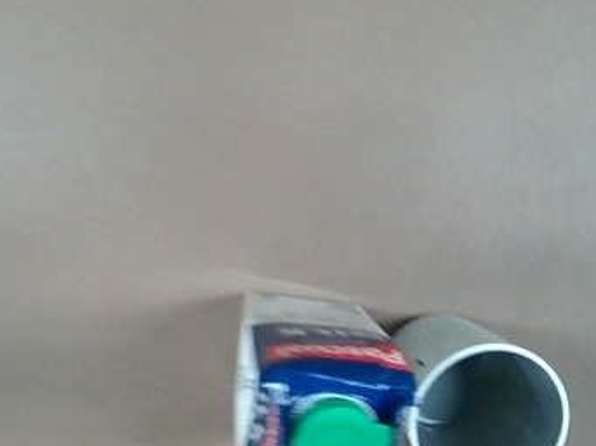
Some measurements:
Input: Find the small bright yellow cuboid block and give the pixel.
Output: not in this picture
Input: how far is the surface at (426, 368) from the surface at (127, 216) in real life
Output: ~205 mm
